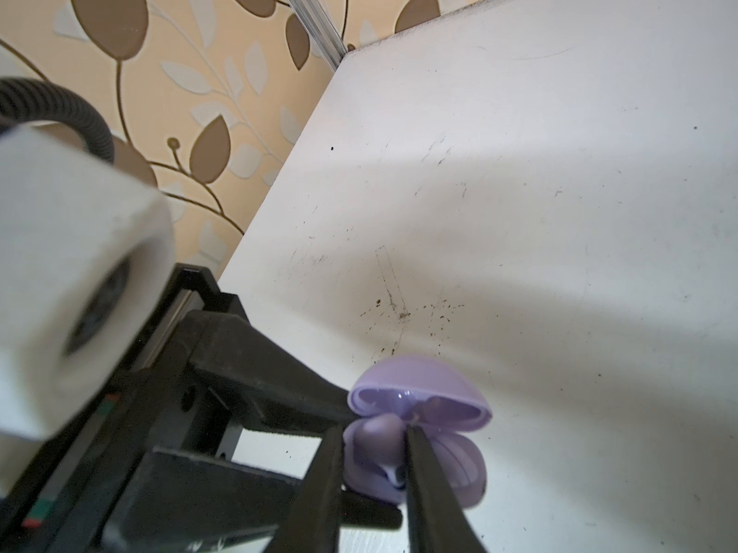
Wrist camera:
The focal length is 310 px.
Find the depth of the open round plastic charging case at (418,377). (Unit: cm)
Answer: 10.3 cm
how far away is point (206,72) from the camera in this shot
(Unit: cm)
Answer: 49.7 cm
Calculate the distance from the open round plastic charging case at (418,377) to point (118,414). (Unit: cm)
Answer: 9.0 cm
